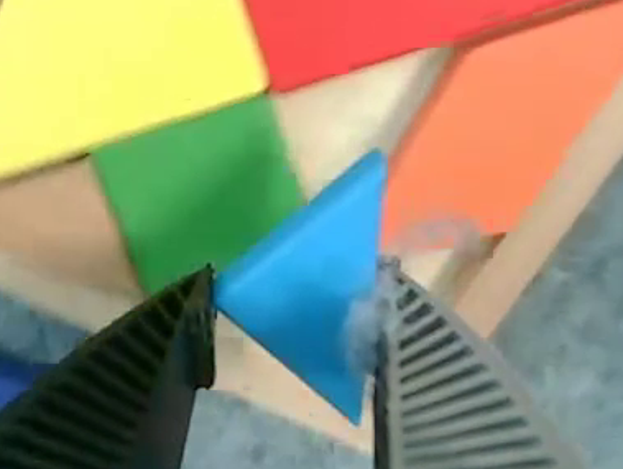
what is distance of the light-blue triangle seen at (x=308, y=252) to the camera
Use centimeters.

From the lens, the light-blue triangle seen at (x=308, y=252) is about 11.3 cm away.

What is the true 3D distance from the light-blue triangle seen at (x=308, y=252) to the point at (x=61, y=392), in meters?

Measured in 3D, the distance from the light-blue triangle seen at (x=308, y=252) to the point at (x=61, y=392) is 0.040 m.

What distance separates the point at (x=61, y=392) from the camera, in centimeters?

Along the camera's viewing axis, the point at (x=61, y=392) is 9.6 cm out.

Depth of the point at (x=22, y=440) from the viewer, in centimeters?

From the viewpoint of this photo, the point at (x=22, y=440) is 8.8 cm away.

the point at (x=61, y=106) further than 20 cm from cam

no

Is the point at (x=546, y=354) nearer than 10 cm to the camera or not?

no

